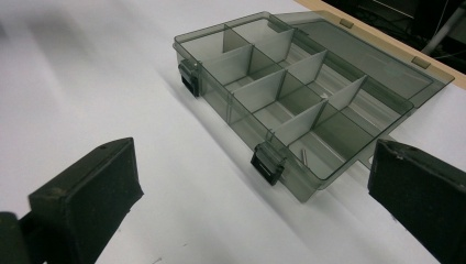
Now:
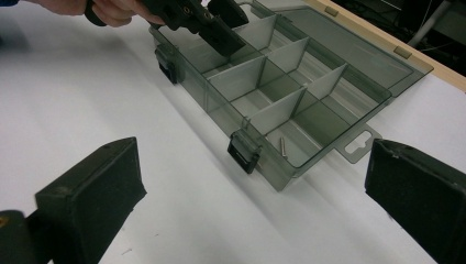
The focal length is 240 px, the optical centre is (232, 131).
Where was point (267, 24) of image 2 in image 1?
[285, 38]
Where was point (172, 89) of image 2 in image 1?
[194, 102]
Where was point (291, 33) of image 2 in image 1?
[309, 46]
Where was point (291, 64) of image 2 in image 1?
[310, 76]
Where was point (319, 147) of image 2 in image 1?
[341, 159]
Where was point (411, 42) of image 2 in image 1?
[425, 49]
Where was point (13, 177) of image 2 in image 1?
hidden
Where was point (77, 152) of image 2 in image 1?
hidden
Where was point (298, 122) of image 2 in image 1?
[318, 134]
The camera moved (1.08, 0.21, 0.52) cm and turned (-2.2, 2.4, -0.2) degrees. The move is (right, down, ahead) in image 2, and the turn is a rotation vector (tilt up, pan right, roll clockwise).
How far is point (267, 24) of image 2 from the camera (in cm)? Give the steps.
Match in image 1: (285, 38)
Lens distortion: small
Corrected for the turn = (285, 38) rotated by (2.2, -2.4, 0.2) degrees = (276, 28)
Parallax in x = 276 − 267 = 9 px, too small to triangulate
Estimated depth ≈ 26.5 cm
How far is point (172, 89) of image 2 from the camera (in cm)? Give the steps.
Match in image 1: (194, 102)
Lens distortion: small
Corrected for the turn = (194, 102) rotated by (2.2, -2.4, 0.2) degrees = (184, 92)
Parallax in x = 184 − 172 = 12 px
Pixels from centre = 184 − 232 = -48 px
Depth = (focal length × move right − pixels from centre × move ahead) ÷ parallax = (240 × 1.08 − (-48) × 0.52) ÷ 12 = (259.2 − (-24.96)) ÷ 12 = 284.16 ÷ 12 = 23.7 cm
